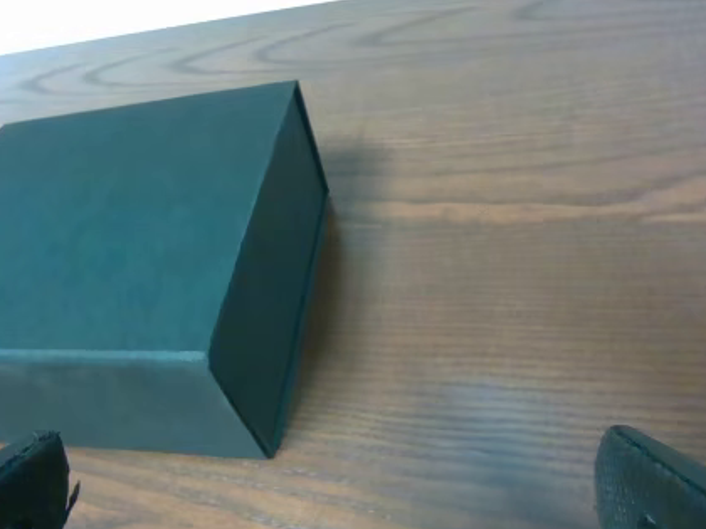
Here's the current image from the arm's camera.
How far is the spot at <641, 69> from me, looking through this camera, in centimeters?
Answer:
38.3 centimeters
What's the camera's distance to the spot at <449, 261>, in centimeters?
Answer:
29.8 centimeters
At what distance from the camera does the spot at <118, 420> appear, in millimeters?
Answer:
224 millimeters
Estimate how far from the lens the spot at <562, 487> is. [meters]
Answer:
0.208 meters
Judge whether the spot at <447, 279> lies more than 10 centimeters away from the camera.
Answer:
Yes
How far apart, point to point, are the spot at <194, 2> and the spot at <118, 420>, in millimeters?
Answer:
543 millimeters
